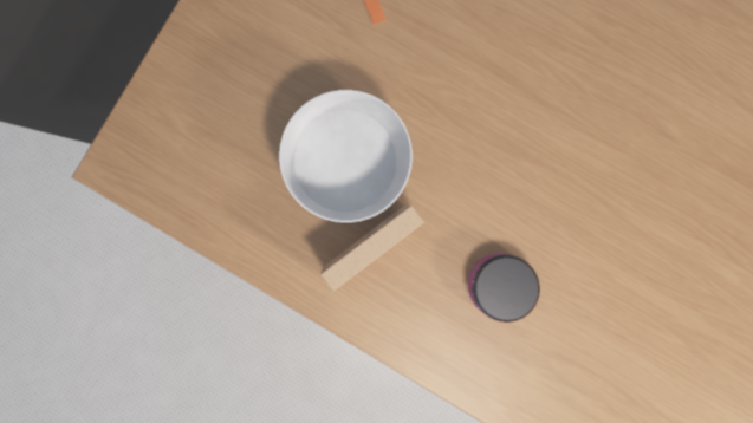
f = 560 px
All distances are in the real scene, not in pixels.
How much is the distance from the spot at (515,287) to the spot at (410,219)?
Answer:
6.6 inches
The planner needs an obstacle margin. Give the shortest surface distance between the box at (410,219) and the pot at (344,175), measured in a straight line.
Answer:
0.6 inches
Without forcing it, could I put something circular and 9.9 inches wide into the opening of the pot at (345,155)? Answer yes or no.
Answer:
no
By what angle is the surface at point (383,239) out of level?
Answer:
0 degrees
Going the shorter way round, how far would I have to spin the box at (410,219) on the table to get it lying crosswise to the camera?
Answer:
37 degrees
